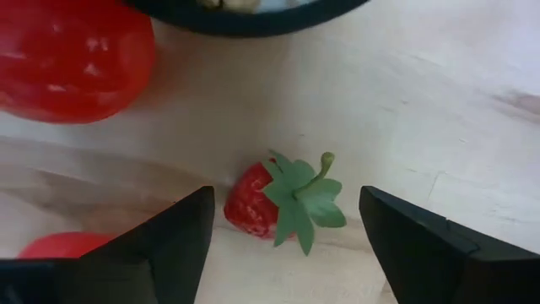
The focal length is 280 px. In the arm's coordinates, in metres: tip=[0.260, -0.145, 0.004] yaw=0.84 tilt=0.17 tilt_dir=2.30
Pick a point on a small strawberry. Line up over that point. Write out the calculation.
Small strawberry: pixel (274, 203)
Going straight down, the gripper lands at: (295, 198)
Offset right in the image ≈ -0.008 m
Offset up in the image ≈ -0.002 m
Image right, in the arm's axes = (cos(yaw), sin(yaw)) = (cos(0.84), sin(0.84)) = (0.667, 0.745)
Image up, in the arm's axes = (-sin(yaw), cos(yaw)) = (-0.745, 0.667)
Move = offset right * image right + offset up * image up = -0.008 * (0.667, 0.745) + (-0.002) * (-0.745, 0.667) = (-0.004, -0.007) m
Goal = tip + move = (0.260, -0.145) + (-0.004, -0.007) = (0.256, -0.152) m
Distance to move = sqrt((-0.004)^2 + (-0.007)^2) = 0.008 m
Lined up before the move (within 0.02 m)? 0.008 < 0.02, so yes
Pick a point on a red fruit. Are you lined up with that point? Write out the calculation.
Red fruit: pixel (72, 54)
Going straight down, the gripper lands at: (295, 198)
Offset right in the image ≈ -0.062 m
Offset up in the image ≈ 0.050 m
Image right, in the arm's axes = (cos(yaw), sin(yaw)) = (cos(0.84), sin(0.84)) = (0.667, 0.745)
Image up, in the arm's axes = (-sin(yaw), cos(yaw)) = (-0.745, 0.667)
Move = offset right * image right + offset up * image up = -0.062 * (0.667, 0.745) + 0.050 * (-0.745, 0.667) = (-0.079, -0.013) m
Goal = tip + move = (0.260, -0.145) + (-0.079, -0.013) = (0.181, -0.158) m
Distance to move = sqrt((-0.079)^2 + (-0.013)^2) = 0.080 m
Lined up (within 0.02 m)? 0.080 >= 0.02, so no
